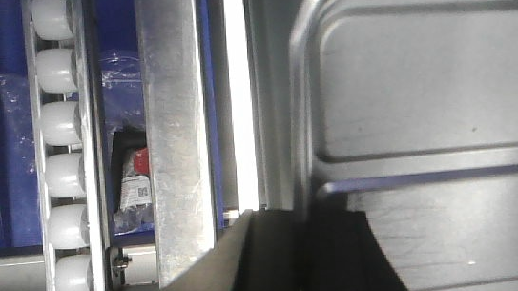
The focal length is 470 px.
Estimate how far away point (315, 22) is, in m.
0.111
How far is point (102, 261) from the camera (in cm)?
31.9
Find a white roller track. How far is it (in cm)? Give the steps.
Location: (56, 125)
Endpoints: (58, 102), (62, 145)
Size in pixels = √((62 - 58)² + (145 - 102)²) = 43 px
Real size ≈ 3.0 cm
Distance from the camera = focal length · real size / size in pixels = 470 · 3.0 / 43 = 32.8 cm
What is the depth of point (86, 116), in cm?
32.7
